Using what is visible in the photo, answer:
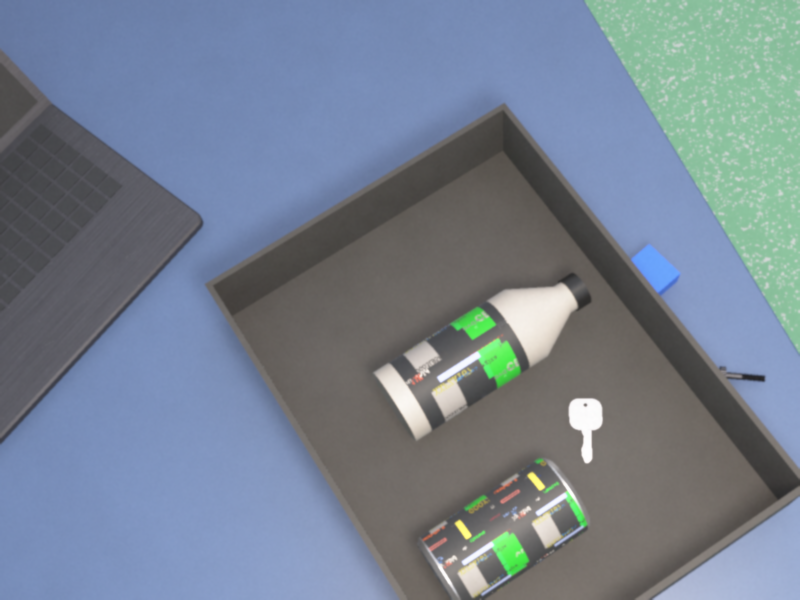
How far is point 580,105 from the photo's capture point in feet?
3.404

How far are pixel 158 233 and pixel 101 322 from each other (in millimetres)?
96

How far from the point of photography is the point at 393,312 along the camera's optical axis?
38.33 inches

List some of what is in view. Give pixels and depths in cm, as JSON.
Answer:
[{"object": "bolt", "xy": [741, 375], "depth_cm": 91.9}, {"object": "can", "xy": [505, 532], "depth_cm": 83.0}]

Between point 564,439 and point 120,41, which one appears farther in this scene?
point 120,41

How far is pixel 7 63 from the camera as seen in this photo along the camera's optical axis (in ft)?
3.410

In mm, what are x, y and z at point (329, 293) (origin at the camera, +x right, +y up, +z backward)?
(-63, 6, -985)

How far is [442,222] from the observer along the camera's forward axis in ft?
3.286

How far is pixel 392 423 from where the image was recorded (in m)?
0.937

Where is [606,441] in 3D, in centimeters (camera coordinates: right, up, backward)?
(17.0, -11.7, -91.6)

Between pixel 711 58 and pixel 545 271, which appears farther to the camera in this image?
pixel 711 58

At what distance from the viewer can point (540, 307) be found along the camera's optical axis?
0.901m

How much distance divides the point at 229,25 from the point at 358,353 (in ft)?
1.227

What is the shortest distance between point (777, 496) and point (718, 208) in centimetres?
110.0

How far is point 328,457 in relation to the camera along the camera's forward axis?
36.63 inches

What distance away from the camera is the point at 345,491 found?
91.9 cm

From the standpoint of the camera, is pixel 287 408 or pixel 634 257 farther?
pixel 634 257

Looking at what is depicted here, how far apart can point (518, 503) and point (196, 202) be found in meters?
0.419
